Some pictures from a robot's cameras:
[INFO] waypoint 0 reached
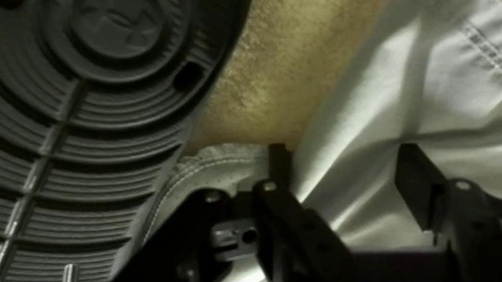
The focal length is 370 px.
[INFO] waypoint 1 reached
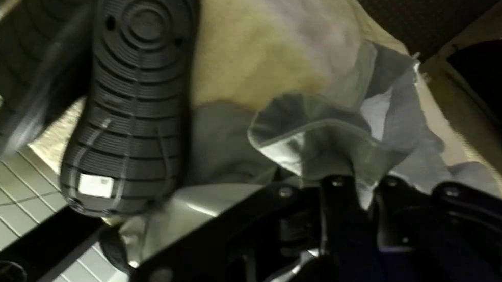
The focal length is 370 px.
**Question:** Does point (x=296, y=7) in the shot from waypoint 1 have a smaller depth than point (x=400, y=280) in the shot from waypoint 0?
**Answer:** No

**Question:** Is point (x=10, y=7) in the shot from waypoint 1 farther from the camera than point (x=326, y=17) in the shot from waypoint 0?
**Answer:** Yes

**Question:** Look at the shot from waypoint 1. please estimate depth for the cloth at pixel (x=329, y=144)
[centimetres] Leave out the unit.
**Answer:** 14.9

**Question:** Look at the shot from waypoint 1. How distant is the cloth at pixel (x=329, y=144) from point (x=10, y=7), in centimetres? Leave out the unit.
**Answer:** 44.2

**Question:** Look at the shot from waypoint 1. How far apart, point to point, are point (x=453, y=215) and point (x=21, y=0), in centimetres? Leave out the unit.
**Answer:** 42.9

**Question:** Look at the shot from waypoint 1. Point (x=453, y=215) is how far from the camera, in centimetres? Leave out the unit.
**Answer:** 11.1

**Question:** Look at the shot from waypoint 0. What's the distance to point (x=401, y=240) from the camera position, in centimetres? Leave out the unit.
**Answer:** 16.3

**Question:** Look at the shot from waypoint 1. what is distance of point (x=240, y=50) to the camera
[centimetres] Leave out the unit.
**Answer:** 35.5

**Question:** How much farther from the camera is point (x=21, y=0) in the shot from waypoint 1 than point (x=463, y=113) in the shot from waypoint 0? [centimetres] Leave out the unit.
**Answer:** 24.2

